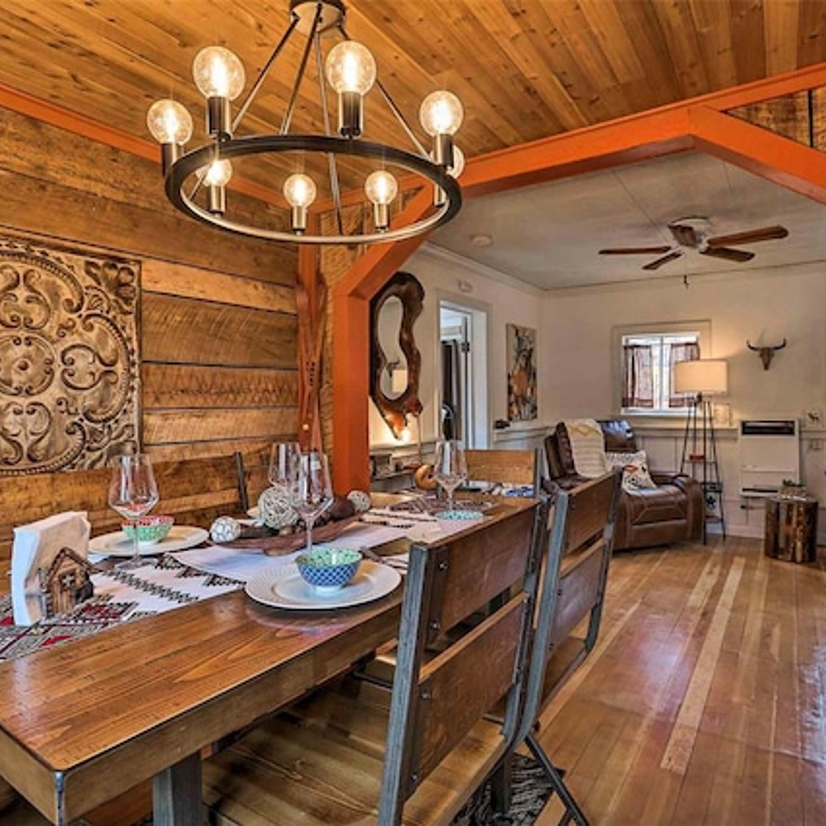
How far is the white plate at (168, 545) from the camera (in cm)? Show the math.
Endpoints: (88, 548), (208, 536)
Actual size ~ 31.1 cm
Size in pixels = sqrt((208 - 88)**2 + (548 - 536)**2) = 121 px
Focal length ~ 580 px
Distance from the camera = focal length * actual size / size in pixels = 580 * 31.1 / 121 = 149.1 cm
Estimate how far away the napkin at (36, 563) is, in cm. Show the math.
Endpoints: (52, 515), (43, 619)
Actual size ~ 18.6 cm
Size in pixels = sqrt((52 - 43)**2 + (619 - 515)**2) = 104 px
Distance from the camera = focal length * actual size / size in pixels = 580 * 18.6 / 104 = 103.7 cm
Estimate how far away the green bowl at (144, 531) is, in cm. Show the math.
Endpoints: (121, 527), (173, 524)
Actual size ~ 13.6 cm
Size in pixels = sqrt((173 - 121)**2 + (527 - 524)**2) = 52 px
Distance from the camera = focal length * actual size / size in pixels = 580 * 13.6 / 52 = 151.7 cm
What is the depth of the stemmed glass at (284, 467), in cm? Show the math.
Endpoints: (287, 441), (280, 490)
Actual size ~ 12.0 cm
Size in pixels = sqrt((287 - 280)**2 + (490 - 441)**2) = 49 px
Distance from the camera = focal length * actual size / size in pixels = 580 * 12.0 / 49 = 142.0 cm
